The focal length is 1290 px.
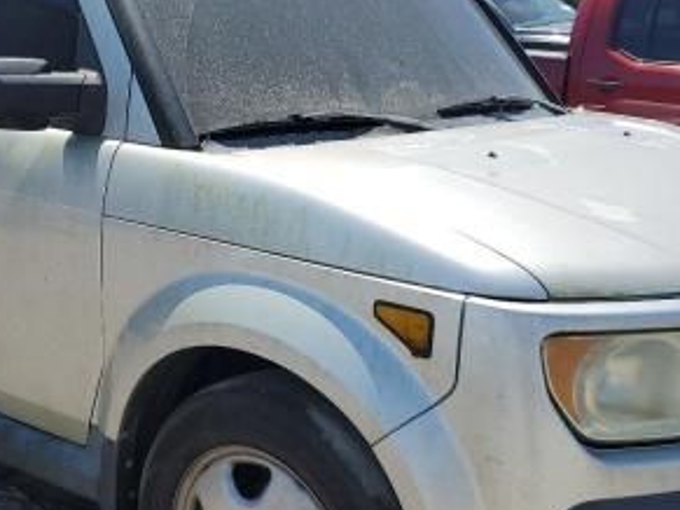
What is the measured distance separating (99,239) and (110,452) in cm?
56

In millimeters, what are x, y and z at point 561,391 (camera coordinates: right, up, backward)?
(439, -273, -2595)

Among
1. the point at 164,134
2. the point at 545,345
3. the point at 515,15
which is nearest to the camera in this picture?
the point at 545,345

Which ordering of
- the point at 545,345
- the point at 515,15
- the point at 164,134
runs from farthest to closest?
1. the point at 515,15
2. the point at 164,134
3. the point at 545,345

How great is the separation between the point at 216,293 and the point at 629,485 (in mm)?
1027

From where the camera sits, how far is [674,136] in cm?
393

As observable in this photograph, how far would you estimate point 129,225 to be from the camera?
126 inches

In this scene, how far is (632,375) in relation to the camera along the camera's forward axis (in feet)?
8.74

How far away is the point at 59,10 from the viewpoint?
352 centimetres

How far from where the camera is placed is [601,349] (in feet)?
8.61

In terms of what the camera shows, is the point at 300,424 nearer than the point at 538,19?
Yes

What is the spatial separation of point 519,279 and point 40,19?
168cm

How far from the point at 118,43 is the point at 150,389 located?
901 mm

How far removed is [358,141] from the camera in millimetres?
3386

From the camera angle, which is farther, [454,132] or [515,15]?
[515,15]

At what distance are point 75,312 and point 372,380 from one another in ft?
3.34

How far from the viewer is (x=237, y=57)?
11.3 feet

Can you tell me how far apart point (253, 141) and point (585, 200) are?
0.85 meters

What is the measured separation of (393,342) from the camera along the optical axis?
2.71 meters

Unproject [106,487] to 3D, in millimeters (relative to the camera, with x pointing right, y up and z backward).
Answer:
(-618, -616, -3346)

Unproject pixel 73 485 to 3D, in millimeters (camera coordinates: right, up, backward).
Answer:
(-731, -632, -3461)

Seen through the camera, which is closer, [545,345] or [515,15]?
[545,345]

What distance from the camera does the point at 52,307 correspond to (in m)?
3.43
